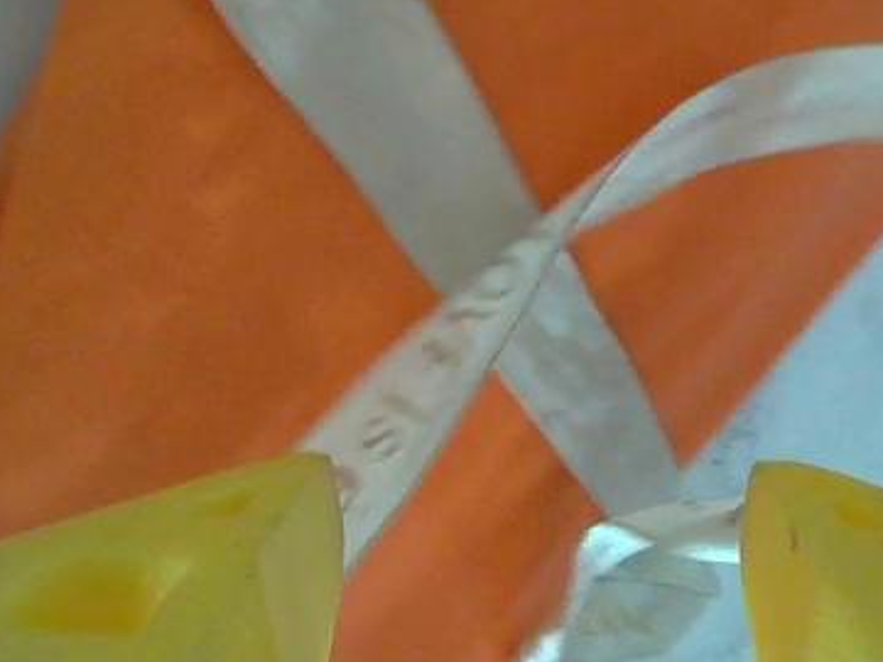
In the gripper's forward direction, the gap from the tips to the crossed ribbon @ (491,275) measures 84 millimetres.
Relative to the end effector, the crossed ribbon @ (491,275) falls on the left.
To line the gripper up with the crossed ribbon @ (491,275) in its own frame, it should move 11 millimetres left and 28 millimetres down.
